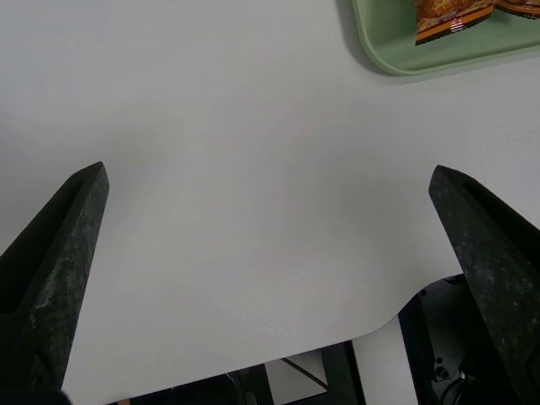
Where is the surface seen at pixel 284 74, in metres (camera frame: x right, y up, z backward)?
(0.010, 0.087, -0.293)

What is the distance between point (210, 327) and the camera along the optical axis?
288mm

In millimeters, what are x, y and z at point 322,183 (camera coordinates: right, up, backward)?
(35, 13, -298)

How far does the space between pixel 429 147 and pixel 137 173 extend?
7.91 inches

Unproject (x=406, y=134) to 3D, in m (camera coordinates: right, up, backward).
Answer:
(0.094, 0.047, -0.307)

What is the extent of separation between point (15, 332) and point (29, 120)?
0.785 feet

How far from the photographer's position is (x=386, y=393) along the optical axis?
1.342ft

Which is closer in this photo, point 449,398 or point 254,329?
point 254,329

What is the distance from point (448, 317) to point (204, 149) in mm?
309

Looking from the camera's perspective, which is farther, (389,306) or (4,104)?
(389,306)

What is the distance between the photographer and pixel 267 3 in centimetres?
29.0

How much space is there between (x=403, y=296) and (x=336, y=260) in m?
0.055

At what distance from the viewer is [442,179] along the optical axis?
12.4cm

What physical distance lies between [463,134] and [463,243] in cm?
22.6

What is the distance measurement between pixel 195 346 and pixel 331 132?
17.0 centimetres

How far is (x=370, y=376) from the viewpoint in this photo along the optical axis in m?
0.405

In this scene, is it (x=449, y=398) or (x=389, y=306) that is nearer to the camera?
(x=389, y=306)

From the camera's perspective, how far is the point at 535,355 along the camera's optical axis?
0.088 metres

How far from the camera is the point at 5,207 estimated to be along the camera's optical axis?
265 mm

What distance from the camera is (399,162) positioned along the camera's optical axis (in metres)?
0.307

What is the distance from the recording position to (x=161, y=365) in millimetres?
283
